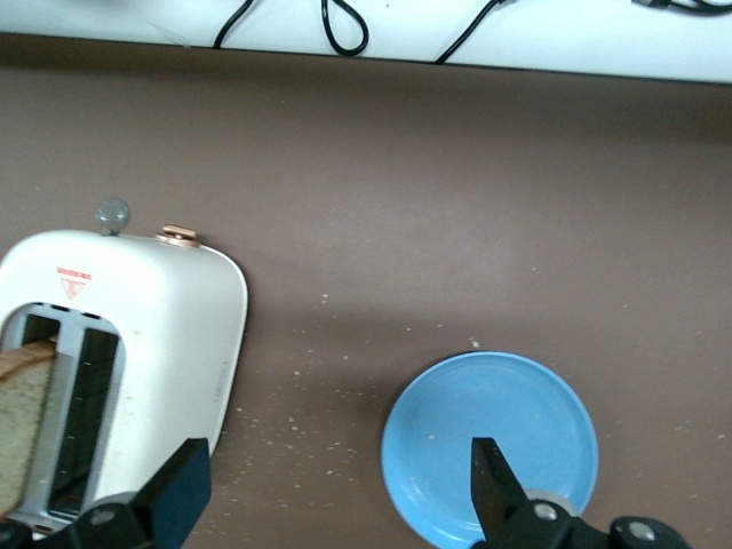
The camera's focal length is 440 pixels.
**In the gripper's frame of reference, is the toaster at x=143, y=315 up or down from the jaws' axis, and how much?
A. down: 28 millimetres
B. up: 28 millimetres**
B. up: 28 millimetres

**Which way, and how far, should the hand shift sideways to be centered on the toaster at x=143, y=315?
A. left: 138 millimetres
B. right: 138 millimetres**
A. left: 138 millimetres

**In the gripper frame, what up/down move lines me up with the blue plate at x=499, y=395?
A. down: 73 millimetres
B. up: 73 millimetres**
A. down: 73 millimetres

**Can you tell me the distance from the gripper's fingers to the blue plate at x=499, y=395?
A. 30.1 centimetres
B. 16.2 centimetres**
A. 30.1 centimetres

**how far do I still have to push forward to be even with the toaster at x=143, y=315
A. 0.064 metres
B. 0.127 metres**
B. 0.127 metres

